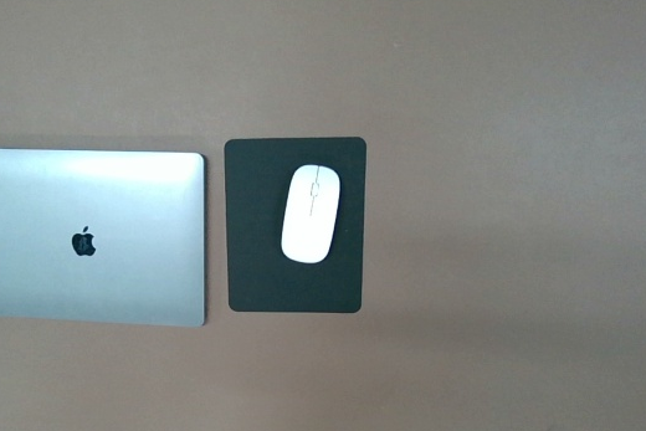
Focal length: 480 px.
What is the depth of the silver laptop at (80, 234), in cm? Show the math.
Real size: about 21.1 cm
Opposite edges: (79, 319), (83, 150)
Apparent size = sqrt((83 - 79)^2 + (319 - 150)^2) = 169 px
Distance from the camera = focal length * real size / apparent size = 480 * 21.1 / 169 = 59.9 cm
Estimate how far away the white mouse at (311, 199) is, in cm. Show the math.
Real size: about 11.1 cm
Opposite edges: (303, 262), (317, 165)
Apparent size = sqrt((317 - 303)^2 + (262 - 165)^2) = 98 px
Distance from the camera = focal length * real size / apparent size = 480 * 11.1 / 98 = 54.4 cm
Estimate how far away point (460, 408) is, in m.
0.61
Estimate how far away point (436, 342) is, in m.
0.60
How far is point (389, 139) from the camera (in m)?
0.55
